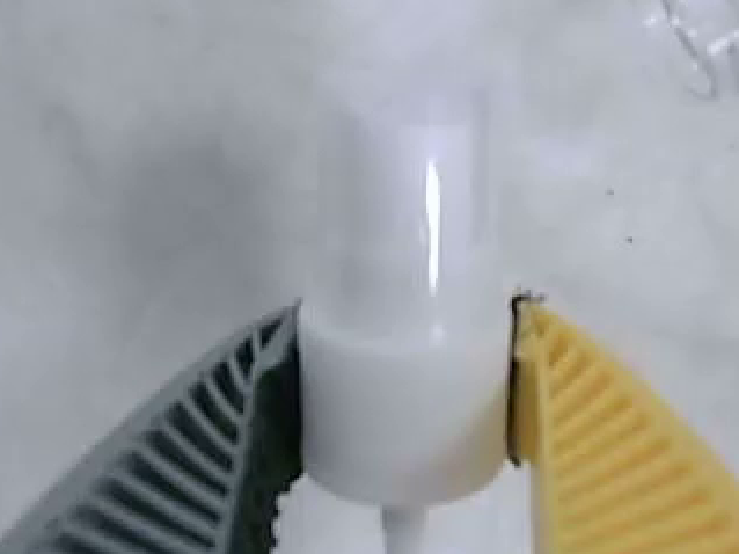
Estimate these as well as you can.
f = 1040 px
What is the depth value of point x=408, y=436? No need to be exact. Reply in plain English.
Depth: 5 inches.

I need the actual distance from point x=316, y=149 to point x=642, y=295, not the on-screen one. No need to be exact. Reply in plain English.
2 inches or so.

depth check: point x=316, y=149 beyond point x=438, y=423?
yep

What distance is point x=510, y=24 from the camera at? No need to be exact. Reply in plain English.
The depth is 6 inches.

